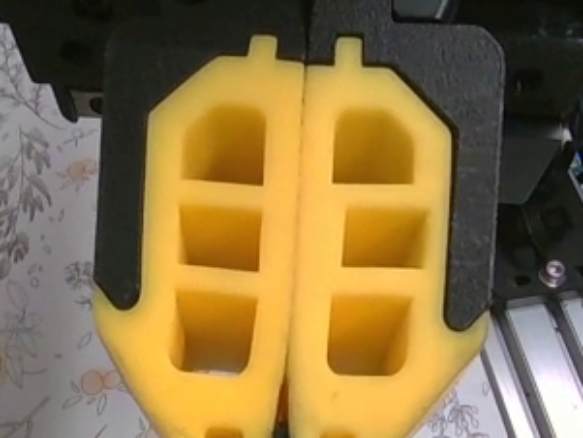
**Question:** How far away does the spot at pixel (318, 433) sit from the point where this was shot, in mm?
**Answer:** Roughly 92 millimeters

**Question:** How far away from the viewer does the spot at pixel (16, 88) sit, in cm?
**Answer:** Roughly 48.6 centimeters

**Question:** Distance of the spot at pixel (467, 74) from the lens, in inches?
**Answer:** Roughly 3.9 inches

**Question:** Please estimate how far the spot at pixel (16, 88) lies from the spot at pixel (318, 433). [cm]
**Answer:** Roughly 44.7 centimeters

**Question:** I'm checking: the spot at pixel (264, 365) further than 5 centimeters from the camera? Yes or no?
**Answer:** Yes

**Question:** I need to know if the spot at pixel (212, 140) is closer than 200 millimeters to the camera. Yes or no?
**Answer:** Yes

